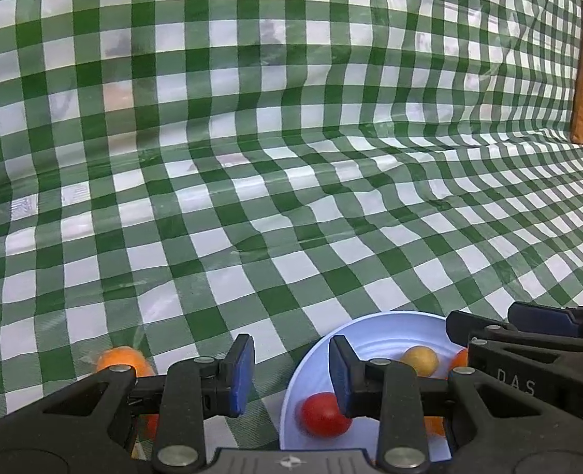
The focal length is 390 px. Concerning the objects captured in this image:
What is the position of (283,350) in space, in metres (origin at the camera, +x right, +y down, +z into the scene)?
(-0.006, 0.084, 0.275)

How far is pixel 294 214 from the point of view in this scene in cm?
38.7

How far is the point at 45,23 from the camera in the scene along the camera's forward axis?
278 millimetres

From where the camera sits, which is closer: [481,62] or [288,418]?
[288,418]

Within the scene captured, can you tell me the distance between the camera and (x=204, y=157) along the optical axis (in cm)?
43.8

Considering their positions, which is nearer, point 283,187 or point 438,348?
point 438,348

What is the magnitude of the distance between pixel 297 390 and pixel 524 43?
2.544ft

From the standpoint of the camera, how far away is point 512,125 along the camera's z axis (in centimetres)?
68.2

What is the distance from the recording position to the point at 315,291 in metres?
0.321

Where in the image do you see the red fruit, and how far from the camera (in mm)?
[323, 415], 217 mm

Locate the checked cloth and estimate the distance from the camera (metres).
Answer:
(252,138), 0.473 metres

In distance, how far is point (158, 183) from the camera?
1.275 ft

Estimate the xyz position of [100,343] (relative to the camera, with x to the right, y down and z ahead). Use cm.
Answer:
(-14.1, 7.7, 25.1)

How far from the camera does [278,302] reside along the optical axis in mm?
306

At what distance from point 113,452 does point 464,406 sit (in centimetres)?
7.2

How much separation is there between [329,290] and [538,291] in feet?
0.811

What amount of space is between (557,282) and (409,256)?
0.666 feet

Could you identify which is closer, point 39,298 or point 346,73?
point 39,298

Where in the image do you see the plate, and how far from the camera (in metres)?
(387, 330), 0.283 metres

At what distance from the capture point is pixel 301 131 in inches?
19.70
